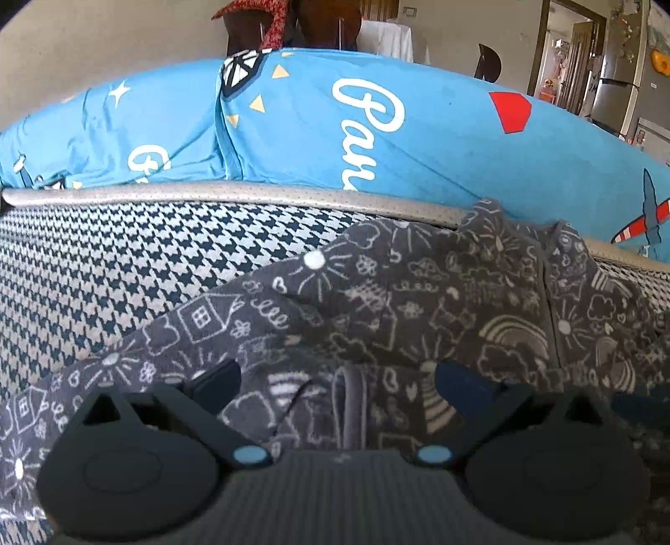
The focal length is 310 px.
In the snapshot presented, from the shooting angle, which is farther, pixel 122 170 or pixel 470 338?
pixel 122 170

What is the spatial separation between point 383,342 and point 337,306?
4.3cm

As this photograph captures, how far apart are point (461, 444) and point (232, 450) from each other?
0.053 metres

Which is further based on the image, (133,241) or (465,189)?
(465,189)

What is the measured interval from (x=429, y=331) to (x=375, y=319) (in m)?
0.038

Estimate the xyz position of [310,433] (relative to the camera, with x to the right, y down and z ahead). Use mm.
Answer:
(-16, 72, 143)

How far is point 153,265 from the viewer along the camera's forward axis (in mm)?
254

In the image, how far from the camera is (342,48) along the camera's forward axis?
1.036 metres

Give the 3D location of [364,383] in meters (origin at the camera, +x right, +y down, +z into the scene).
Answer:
(0.012, 0.051, 0.163)

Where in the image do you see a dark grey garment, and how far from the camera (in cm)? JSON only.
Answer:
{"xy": [377, 301], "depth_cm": 21.4}

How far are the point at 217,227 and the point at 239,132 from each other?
122mm

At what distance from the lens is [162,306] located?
224 mm

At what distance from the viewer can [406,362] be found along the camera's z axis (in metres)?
0.188

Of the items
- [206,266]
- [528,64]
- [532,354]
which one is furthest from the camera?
[528,64]

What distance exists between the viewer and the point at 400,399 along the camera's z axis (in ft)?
0.558

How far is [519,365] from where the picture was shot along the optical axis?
0.192m

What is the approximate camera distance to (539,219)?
33.5 cm

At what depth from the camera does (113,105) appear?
0.300 m
